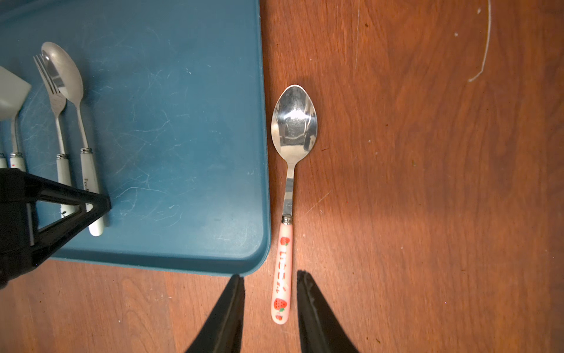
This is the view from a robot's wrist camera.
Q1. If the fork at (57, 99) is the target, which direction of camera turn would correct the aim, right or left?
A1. left

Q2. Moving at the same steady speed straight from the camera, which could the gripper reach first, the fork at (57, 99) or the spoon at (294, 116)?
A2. the spoon

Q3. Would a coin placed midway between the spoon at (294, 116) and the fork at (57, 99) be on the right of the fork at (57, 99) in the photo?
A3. yes

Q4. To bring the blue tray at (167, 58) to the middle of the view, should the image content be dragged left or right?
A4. right

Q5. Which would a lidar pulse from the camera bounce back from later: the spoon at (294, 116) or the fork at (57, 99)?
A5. the fork

